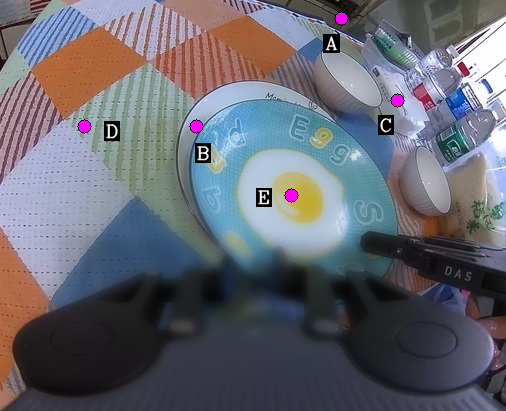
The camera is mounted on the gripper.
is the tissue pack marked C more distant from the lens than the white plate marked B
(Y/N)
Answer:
Y.
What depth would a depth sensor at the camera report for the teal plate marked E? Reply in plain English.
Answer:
The camera's distance to the teal plate marked E comes out to 20.9 cm.
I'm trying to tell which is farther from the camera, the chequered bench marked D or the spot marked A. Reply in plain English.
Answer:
In terms of distance to the camera, between the chequered bench marked D and the spot marked A the larger belongs to the spot marked A.
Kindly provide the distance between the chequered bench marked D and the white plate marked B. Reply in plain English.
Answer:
The straight-line distance between the chequered bench marked D and the white plate marked B is 12.4 cm.
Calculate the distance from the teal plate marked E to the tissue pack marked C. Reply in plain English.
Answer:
The Euclidean distance from the teal plate marked E to the tissue pack marked C measures 34.1 cm.
